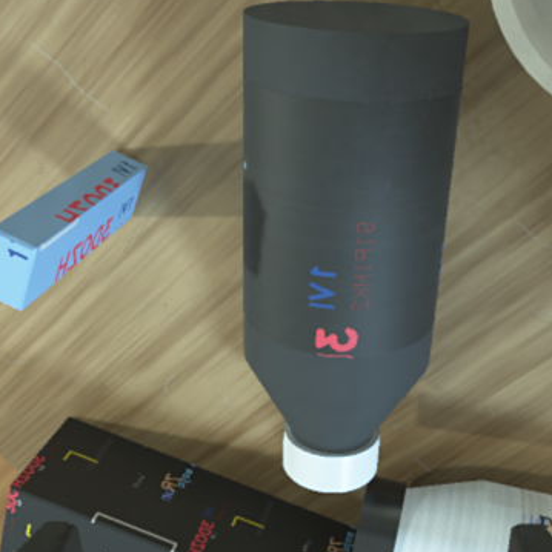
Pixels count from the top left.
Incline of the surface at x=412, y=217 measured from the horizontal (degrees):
46
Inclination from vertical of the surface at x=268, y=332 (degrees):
57
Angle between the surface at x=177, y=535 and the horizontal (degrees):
90
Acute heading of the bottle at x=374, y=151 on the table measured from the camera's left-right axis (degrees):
89
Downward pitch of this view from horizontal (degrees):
62
